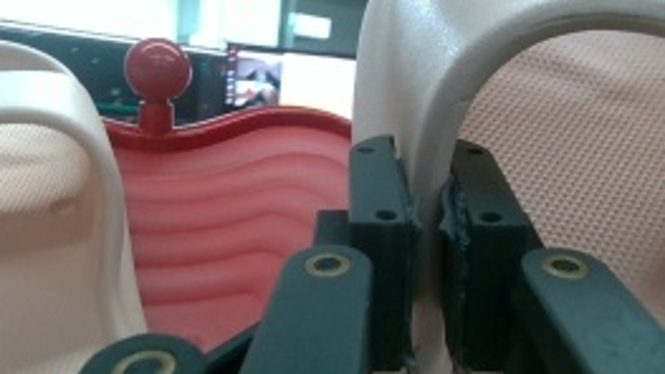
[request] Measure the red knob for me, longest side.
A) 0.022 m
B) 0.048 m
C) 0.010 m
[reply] B
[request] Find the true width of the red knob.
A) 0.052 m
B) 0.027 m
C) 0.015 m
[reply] B
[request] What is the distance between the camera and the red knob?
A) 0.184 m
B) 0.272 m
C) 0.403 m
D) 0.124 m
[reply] B
